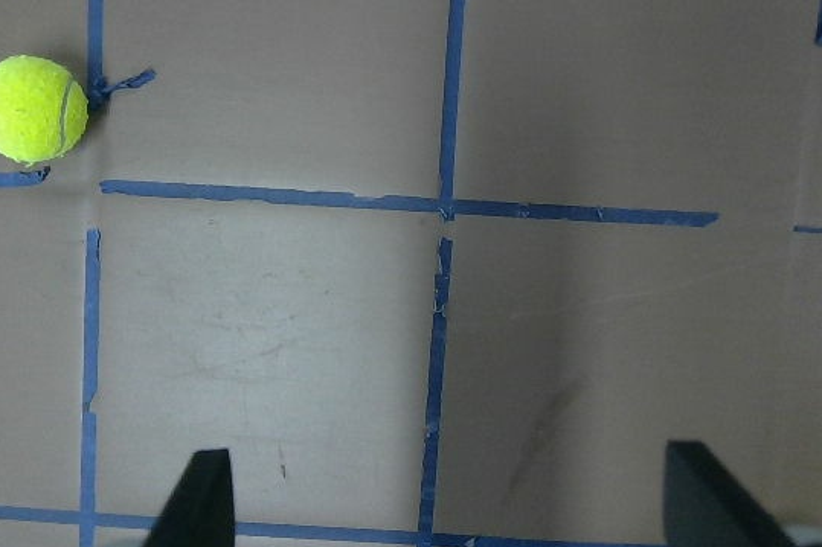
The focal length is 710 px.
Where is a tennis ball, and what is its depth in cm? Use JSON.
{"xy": [26, 104], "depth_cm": 41.6}
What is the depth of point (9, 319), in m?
0.487
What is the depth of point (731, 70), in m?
0.469
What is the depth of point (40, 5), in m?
0.466
